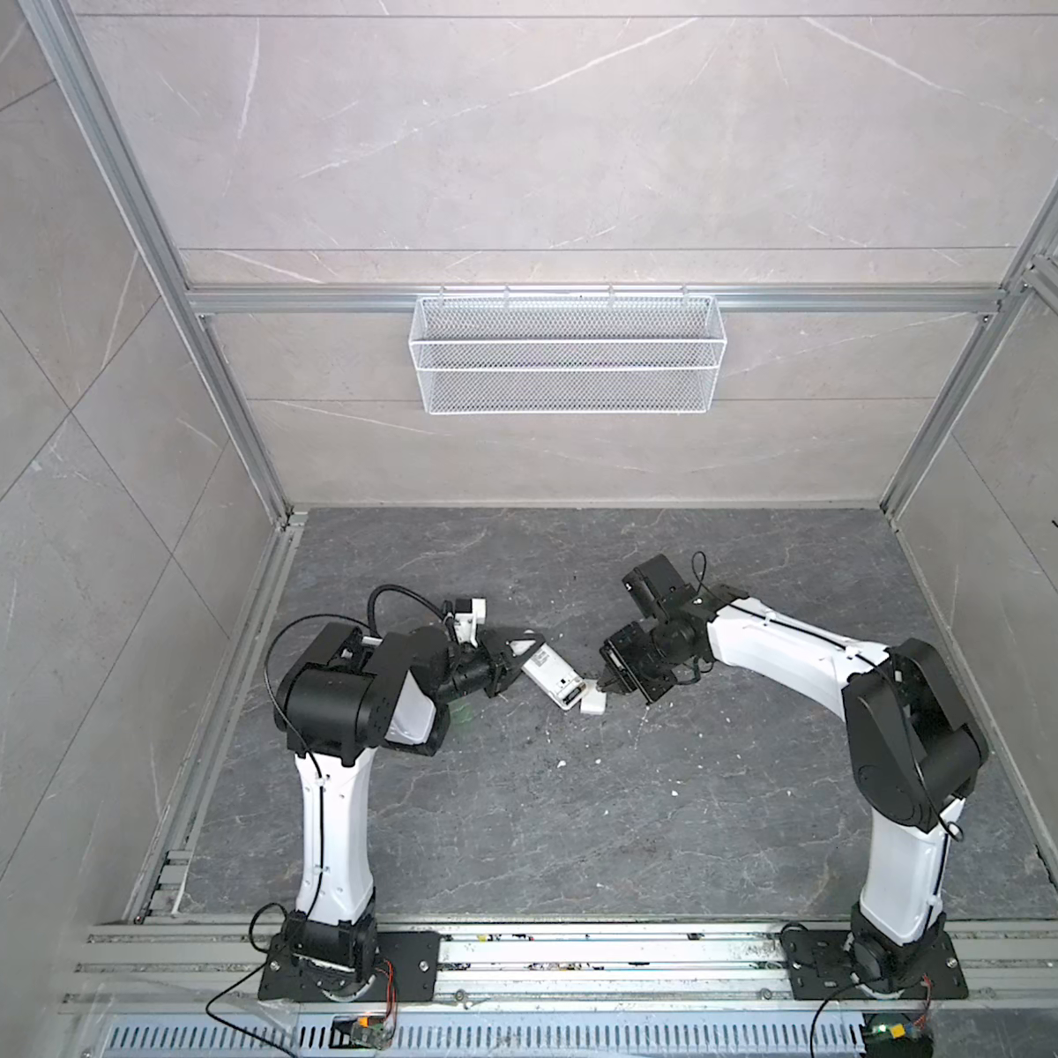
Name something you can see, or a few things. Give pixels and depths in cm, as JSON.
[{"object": "aluminium front rail", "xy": [1020, 964], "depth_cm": 76.6}, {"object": "white wire mesh basket", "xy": [461, 365], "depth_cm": 95.5}]
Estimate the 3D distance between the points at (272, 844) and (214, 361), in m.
0.713
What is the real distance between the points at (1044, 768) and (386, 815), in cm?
92.3
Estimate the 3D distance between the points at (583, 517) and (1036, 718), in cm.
77.0
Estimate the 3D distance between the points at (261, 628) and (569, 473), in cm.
60.3
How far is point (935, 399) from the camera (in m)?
1.092
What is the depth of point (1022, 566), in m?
0.952
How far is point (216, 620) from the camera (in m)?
1.055
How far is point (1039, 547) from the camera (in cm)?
91.8
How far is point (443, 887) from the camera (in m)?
0.811
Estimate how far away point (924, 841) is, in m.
0.543
